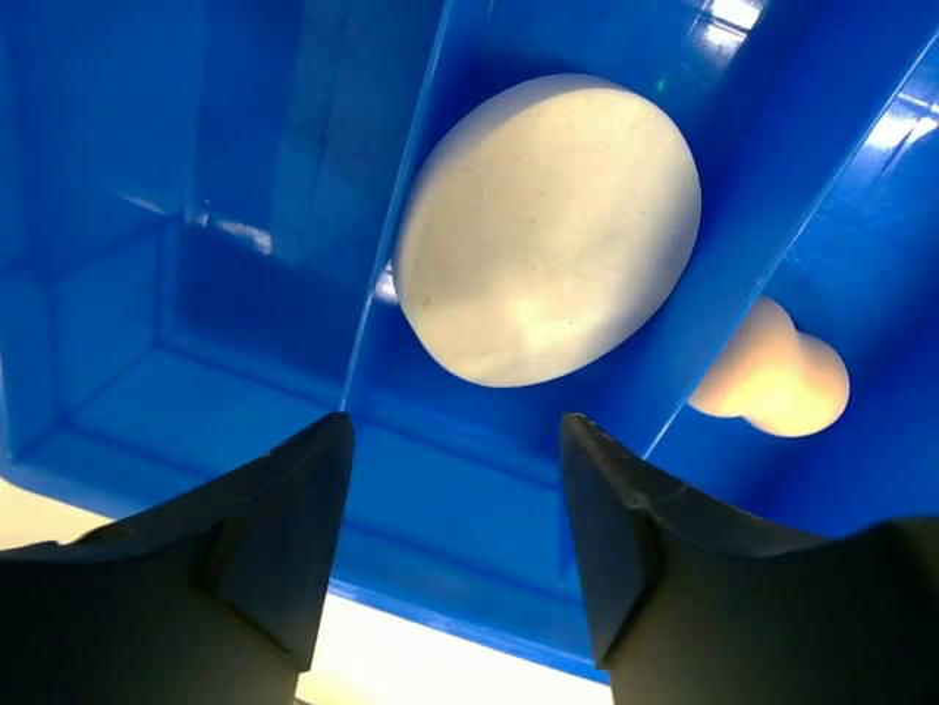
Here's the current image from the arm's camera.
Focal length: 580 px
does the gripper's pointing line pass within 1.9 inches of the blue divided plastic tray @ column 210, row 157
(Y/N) N
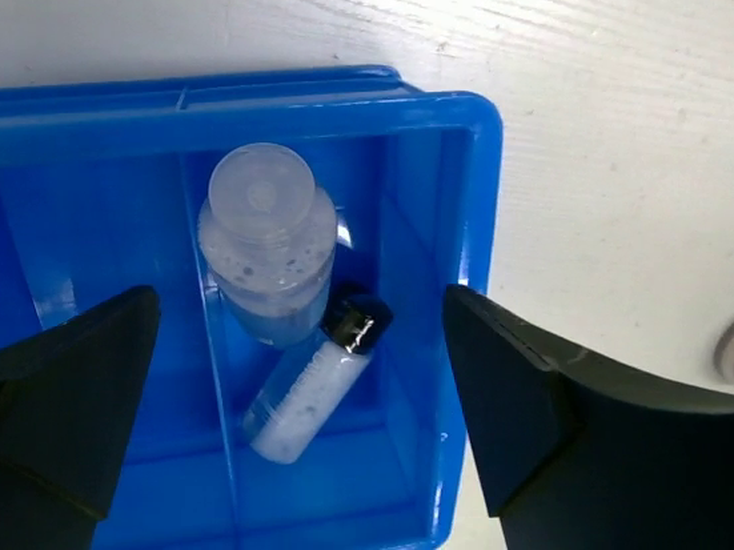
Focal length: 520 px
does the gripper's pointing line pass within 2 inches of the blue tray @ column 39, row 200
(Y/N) N
